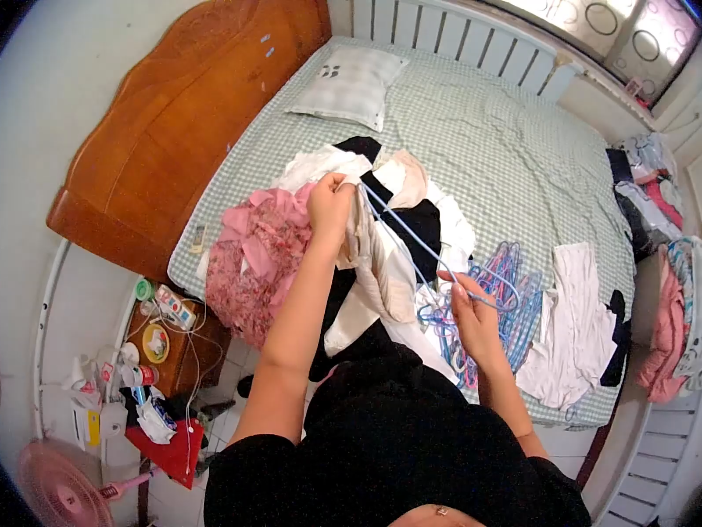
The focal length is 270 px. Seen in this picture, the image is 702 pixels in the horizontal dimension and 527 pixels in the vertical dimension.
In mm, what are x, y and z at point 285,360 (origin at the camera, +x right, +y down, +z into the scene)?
(-93, 137, 359)

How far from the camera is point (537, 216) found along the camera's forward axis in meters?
0.94

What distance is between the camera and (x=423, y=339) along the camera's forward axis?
2.707 ft

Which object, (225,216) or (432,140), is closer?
(225,216)

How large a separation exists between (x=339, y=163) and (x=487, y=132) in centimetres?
77.5

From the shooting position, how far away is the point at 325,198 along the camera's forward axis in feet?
1.25

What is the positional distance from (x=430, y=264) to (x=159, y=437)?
4.136 ft

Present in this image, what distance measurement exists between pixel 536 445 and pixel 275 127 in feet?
4.47

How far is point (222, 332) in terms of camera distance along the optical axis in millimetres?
1201

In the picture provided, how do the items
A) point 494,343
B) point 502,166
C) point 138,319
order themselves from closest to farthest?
point 494,343
point 138,319
point 502,166

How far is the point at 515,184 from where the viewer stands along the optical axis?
0.99m

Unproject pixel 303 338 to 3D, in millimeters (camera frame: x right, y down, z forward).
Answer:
(-68, 107, 373)

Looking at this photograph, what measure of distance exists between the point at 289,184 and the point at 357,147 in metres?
0.36

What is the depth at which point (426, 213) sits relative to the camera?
90.3 cm

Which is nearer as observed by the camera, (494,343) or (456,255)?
(494,343)

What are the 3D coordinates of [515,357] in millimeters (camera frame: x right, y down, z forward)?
(589, 343, 804)

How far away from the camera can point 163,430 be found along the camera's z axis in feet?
2.46

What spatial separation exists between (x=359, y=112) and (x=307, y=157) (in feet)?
1.07

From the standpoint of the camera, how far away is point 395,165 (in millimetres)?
933

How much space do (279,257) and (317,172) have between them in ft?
1.05

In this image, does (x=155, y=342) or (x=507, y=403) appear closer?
(x=507, y=403)

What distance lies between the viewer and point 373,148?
105.8cm

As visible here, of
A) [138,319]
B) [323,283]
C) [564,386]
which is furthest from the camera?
[138,319]
